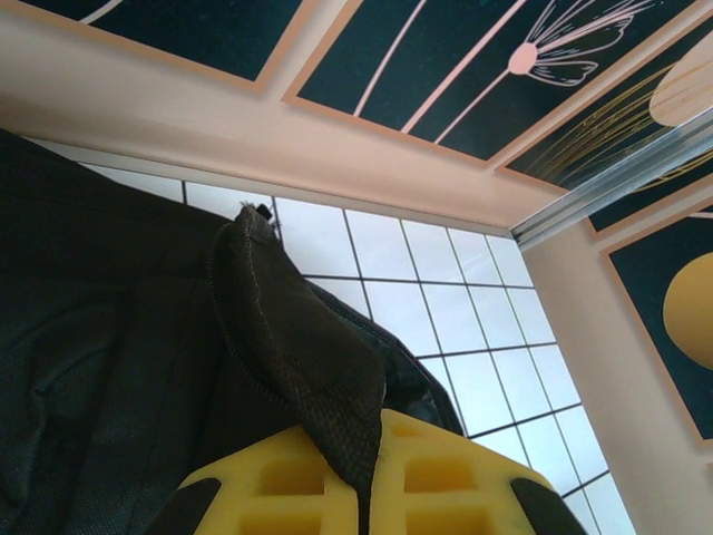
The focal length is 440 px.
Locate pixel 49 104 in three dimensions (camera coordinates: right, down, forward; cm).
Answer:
(-25.0, -13.6, 35.8)

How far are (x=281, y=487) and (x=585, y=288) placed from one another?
0.823 metres

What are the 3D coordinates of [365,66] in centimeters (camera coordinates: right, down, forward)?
(1.1, -18.8, 40.6)

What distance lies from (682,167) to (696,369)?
1.009ft

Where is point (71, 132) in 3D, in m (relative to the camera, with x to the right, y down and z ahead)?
(-0.251, -0.122, 0.387)

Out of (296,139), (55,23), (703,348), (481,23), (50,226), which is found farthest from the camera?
(703,348)

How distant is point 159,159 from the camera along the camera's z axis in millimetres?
437

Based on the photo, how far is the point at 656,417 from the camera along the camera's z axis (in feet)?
2.243

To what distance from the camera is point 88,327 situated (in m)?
0.318

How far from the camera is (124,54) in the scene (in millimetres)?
336

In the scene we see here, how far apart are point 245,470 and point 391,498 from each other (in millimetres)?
23

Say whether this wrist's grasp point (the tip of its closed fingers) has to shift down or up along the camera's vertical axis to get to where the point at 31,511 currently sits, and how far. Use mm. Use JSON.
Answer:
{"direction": "down", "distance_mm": 106}

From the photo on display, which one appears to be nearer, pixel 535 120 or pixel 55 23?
pixel 55 23

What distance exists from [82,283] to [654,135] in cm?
76.6

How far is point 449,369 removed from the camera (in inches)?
21.53

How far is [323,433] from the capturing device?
71 mm

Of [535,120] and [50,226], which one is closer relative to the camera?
[50,226]

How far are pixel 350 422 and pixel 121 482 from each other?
285 millimetres

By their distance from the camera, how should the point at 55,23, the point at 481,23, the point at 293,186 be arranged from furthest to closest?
1. the point at 293,186
2. the point at 481,23
3. the point at 55,23

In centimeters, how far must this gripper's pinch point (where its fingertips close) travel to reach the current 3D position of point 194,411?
27.7

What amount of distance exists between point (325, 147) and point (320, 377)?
17.66 inches

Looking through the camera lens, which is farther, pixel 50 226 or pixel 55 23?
pixel 50 226

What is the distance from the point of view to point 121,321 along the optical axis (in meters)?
0.332

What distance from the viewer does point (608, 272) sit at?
751 millimetres

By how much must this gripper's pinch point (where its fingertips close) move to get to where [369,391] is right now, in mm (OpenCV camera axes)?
(1, -12, -13)

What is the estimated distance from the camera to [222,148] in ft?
1.497

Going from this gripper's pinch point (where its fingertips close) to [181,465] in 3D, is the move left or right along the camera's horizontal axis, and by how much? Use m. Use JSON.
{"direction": "left", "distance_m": 0.125}
